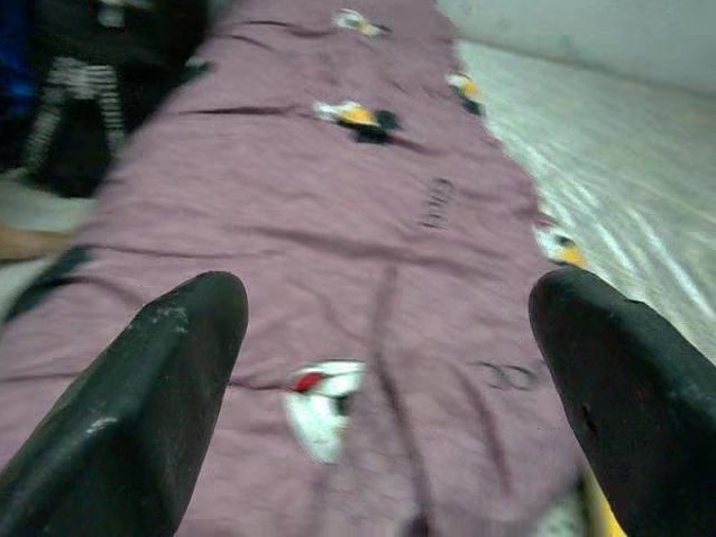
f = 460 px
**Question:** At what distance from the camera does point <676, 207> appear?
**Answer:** approx. 68.9 centimetres

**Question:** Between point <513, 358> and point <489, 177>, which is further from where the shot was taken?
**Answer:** point <489, 177>

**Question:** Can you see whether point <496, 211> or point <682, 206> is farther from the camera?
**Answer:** point <682, 206>

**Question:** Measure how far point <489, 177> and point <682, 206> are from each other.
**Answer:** approx. 35.6 centimetres

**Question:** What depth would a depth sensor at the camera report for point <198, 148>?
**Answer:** approx. 50.6 centimetres

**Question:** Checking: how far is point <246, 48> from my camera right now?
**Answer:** approx. 76.1 centimetres

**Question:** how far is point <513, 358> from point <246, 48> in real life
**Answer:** approx. 68.7 centimetres

